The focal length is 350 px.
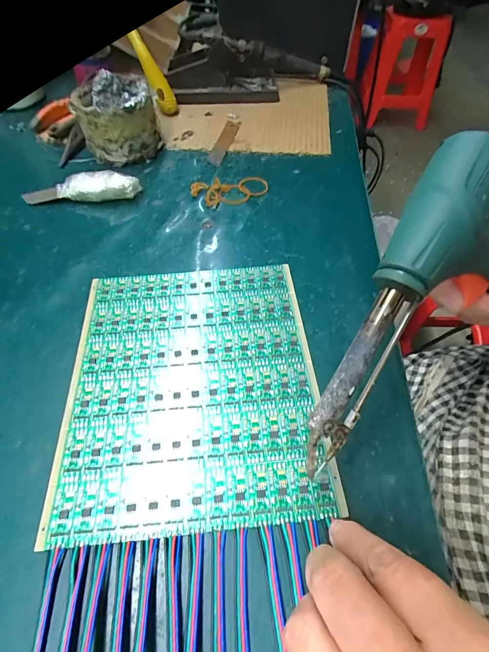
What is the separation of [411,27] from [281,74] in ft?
7.287

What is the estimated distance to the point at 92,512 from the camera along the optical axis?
0.634 feet

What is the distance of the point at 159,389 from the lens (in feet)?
0.773

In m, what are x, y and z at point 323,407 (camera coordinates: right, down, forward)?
(0.040, 0.041, 0.179)

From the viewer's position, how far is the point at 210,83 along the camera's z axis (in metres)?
0.461

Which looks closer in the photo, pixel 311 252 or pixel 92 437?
pixel 92 437

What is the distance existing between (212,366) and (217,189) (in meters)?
0.206

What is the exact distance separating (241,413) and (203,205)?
0.222 meters

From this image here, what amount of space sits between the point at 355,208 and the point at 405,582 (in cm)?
30.8

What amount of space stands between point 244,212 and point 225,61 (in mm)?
246

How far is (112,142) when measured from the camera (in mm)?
380

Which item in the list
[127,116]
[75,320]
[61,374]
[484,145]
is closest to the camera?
[484,145]

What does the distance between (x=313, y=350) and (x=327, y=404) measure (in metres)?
0.078

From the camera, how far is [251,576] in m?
0.175

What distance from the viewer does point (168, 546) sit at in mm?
184

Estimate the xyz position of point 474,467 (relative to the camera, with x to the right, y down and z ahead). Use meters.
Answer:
(0.141, 0.087, 0.215)

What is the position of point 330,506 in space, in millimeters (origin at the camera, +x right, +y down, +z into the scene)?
(47, 99, 193)

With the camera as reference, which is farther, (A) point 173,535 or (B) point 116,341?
(B) point 116,341

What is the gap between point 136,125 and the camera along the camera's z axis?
37.3 cm

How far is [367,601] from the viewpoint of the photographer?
0.389 feet

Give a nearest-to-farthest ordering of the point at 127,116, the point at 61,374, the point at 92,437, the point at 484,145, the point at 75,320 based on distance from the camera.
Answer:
1. the point at 484,145
2. the point at 92,437
3. the point at 61,374
4. the point at 75,320
5. the point at 127,116

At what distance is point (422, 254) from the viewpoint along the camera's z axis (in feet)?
0.561

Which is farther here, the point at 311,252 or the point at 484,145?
the point at 311,252
